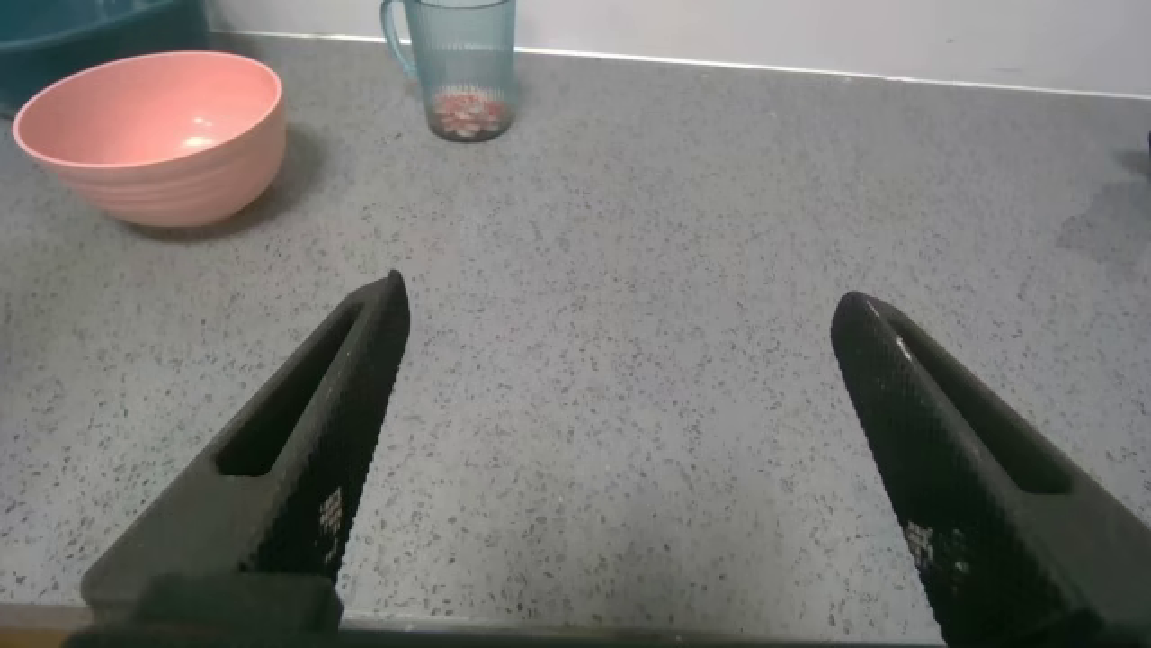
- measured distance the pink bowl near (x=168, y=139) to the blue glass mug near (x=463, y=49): 22.0 cm.
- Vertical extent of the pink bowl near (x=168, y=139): 7.3 cm.
